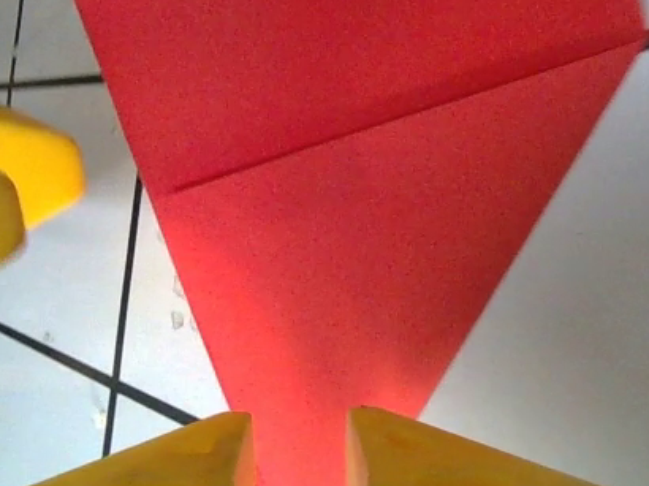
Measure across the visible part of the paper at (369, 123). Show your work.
Real size ~ 9.7 cm
Edge pixels: (152, 205), (643, 21)
Size in the image = sqrt((643 - 152)**2 + (205 - 21)**2) = 524 px
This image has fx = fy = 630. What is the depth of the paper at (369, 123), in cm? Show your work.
Distance from the camera = focal length * real size / size in the image = 630 * 9.7 / 524 = 11.7 cm
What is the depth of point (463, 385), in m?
0.125
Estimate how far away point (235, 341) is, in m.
0.136
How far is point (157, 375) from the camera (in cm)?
18.7
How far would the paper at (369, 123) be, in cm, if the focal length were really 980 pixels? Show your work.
Distance from the camera = focal length * real size / size in the image = 980 * 9.7 / 524 = 18.1 cm
